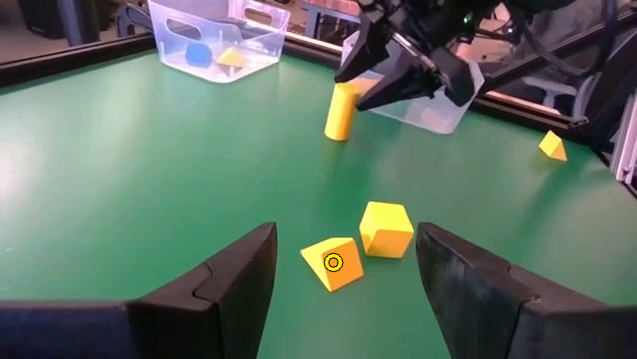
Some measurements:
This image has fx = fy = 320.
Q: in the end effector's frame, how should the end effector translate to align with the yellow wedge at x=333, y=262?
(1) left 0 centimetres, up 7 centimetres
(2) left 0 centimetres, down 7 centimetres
2
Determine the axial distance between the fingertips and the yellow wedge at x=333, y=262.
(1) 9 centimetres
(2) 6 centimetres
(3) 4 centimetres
1
